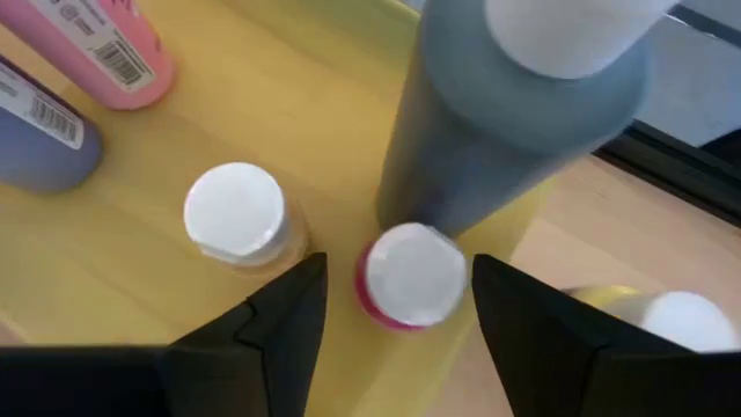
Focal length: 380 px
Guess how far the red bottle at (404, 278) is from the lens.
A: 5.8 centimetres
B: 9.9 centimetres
B
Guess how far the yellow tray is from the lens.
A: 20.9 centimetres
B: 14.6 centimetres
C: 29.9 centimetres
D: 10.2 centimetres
A
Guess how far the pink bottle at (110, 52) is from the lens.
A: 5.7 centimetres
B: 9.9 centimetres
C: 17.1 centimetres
C
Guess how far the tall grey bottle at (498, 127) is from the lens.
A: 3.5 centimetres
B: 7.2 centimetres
B
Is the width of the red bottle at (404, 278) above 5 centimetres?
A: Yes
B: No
B
